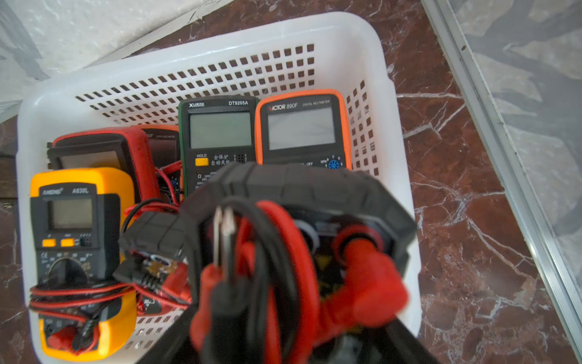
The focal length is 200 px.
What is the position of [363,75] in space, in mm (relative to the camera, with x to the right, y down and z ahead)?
(68, -85, 175)

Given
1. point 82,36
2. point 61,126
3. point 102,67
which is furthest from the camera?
point 82,36

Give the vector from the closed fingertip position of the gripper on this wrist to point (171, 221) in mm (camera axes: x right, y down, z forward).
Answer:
(-72, -27, 35)

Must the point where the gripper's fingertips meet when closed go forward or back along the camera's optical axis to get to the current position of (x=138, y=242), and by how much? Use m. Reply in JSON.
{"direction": "forward", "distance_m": 0.030}

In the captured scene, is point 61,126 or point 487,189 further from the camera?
point 487,189

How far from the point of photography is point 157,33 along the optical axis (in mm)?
316

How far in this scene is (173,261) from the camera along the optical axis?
0.12 m

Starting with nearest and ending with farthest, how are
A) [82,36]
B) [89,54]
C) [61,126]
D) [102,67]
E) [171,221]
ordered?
[171,221] → [102,67] → [61,126] → [82,36] → [89,54]

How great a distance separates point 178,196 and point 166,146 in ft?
0.19

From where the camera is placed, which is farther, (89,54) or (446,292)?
(89,54)

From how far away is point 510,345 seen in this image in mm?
239

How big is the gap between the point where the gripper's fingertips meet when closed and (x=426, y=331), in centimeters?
26.1

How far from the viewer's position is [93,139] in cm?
18.8

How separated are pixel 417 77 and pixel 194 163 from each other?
0.29 m

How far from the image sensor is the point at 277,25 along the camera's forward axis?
6.87 inches

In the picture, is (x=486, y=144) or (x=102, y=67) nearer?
(x=102, y=67)

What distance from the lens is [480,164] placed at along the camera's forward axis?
24.9 centimetres

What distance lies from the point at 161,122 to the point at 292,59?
183mm

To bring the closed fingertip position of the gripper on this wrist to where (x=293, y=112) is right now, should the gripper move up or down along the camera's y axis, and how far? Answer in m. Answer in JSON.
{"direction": "up", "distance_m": 0.107}

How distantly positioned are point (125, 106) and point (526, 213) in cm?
50.3

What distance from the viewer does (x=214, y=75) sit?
207 mm

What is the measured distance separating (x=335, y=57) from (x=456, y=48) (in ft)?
0.81

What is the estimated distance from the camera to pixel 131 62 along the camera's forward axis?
0.19 metres

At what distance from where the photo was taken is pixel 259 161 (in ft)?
0.58

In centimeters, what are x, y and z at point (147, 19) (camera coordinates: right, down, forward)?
(-20.9, -23.4, 31.3)

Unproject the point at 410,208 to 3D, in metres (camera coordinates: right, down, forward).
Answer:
(0.097, 0.018, 0.157)

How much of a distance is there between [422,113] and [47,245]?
39.7cm
